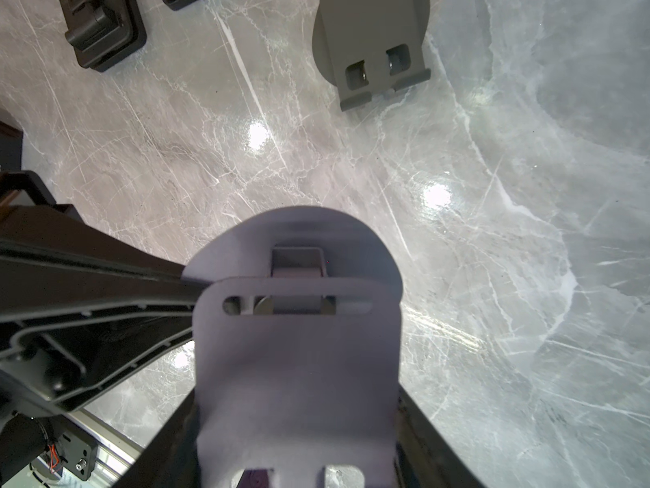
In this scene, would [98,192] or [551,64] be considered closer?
[551,64]

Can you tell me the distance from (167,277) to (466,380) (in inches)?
9.98

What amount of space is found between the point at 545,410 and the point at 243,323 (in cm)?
27.9

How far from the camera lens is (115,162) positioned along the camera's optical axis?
272 millimetres

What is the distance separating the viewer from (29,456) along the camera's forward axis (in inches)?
13.50

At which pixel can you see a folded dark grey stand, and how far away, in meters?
(373, 42), 0.191 meters

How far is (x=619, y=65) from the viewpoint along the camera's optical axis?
0.191m

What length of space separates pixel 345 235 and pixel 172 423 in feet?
0.239

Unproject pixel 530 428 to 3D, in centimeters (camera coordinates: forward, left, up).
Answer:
(24.6, -16.8, -14.1)

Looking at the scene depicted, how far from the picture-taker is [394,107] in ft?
0.713

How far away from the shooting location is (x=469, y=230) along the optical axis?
0.225 meters

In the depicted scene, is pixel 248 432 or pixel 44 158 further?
pixel 44 158

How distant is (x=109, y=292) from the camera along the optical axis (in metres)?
0.085

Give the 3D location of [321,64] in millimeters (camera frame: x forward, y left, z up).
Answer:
(219, 3, 136)

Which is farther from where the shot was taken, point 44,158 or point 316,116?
point 44,158

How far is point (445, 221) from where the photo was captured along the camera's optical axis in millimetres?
227

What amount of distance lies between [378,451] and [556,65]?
0.244 metres

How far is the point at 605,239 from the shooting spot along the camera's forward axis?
8.32 inches
